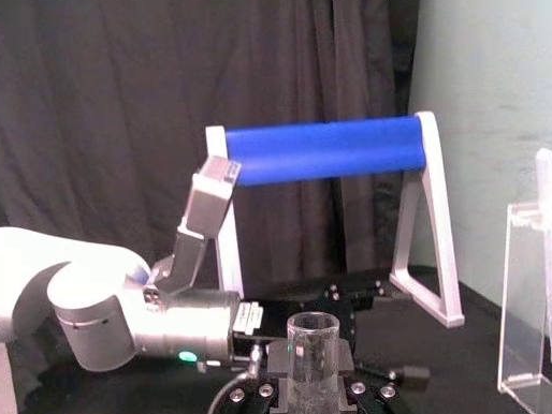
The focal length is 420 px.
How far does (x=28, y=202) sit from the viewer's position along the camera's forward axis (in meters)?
1.236

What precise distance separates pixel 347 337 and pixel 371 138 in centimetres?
28.9

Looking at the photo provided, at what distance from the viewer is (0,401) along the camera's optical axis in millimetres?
1420

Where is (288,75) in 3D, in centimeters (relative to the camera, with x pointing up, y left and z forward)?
(33.1, -3.1, 106.1)

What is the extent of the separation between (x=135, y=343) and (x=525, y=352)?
0.365m

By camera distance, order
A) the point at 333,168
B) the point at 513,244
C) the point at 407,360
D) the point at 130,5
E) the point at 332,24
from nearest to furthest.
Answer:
the point at 513,244 → the point at 407,360 → the point at 333,168 → the point at 332,24 → the point at 130,5

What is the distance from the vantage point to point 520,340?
40.5 centimetres

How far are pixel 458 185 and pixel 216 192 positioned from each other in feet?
3.363

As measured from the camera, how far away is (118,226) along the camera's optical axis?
1219mm

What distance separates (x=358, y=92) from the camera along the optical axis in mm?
830

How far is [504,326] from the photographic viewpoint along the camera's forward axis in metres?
0.402

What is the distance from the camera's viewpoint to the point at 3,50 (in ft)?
3.825

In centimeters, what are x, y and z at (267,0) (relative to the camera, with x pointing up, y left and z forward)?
(52.3, 2.0, 106.2)

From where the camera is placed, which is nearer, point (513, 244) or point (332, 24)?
point (513, 244)

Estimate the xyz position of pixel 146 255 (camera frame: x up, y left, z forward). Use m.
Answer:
(-0.141, 0.372, 1.223)

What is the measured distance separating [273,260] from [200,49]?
587 mm

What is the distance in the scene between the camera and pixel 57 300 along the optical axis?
0.326 meters

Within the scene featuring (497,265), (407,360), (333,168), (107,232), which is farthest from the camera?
(107,232)

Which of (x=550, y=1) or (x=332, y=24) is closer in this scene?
(x=550, y=1)

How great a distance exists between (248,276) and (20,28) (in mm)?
914

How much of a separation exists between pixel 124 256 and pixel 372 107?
2.018ft

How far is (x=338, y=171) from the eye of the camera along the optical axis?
1.729ft

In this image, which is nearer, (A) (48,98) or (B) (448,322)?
(B) (448,322)
